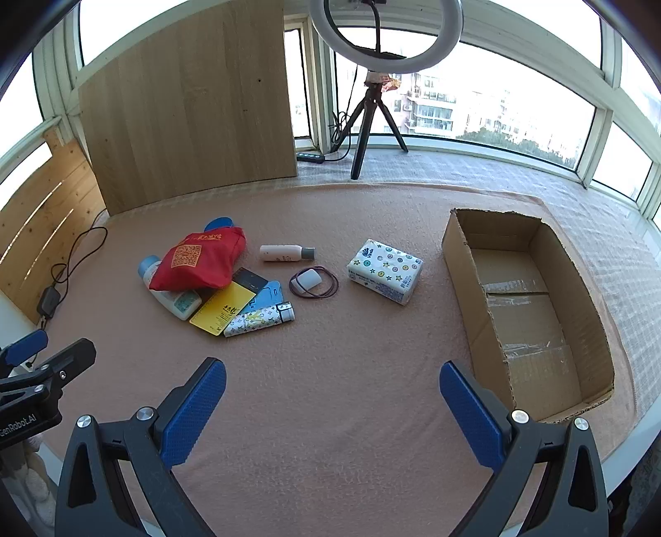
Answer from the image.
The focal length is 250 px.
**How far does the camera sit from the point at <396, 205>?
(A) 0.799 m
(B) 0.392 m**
B

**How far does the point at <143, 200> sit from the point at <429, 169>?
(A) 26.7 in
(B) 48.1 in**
A

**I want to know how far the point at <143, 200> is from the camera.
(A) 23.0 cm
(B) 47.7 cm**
B

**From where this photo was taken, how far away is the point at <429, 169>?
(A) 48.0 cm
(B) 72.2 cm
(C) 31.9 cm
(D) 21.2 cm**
A

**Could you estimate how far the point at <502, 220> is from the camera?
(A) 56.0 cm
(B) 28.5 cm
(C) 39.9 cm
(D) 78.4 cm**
B

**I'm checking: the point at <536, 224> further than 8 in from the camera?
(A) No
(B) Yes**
B

